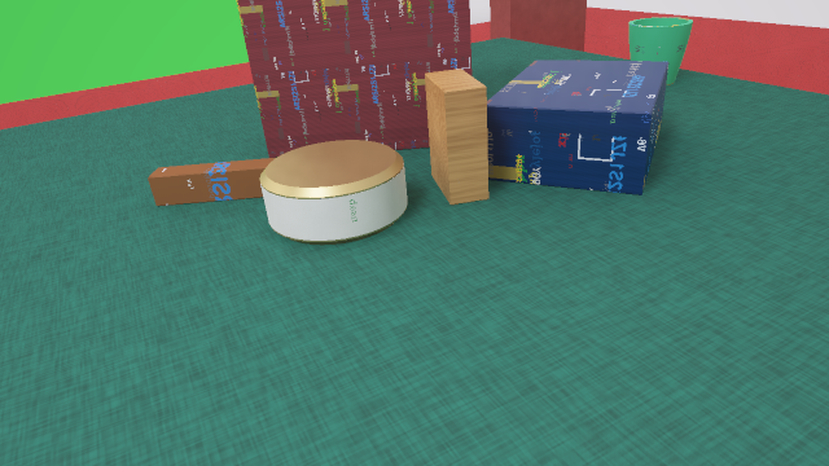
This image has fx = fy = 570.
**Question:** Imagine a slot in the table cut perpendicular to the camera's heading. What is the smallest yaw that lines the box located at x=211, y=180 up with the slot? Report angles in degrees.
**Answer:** 2

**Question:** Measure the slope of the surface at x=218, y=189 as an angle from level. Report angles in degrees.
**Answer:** 90

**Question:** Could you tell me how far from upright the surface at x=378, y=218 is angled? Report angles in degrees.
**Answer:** 0

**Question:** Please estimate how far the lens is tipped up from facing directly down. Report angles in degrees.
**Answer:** 62

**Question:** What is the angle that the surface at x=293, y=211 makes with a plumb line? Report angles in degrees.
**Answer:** 0

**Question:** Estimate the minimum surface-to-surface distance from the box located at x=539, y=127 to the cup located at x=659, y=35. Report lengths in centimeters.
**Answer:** 12

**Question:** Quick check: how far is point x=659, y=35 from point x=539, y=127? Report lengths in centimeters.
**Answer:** 26

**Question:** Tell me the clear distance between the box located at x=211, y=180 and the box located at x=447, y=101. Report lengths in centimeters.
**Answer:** 10

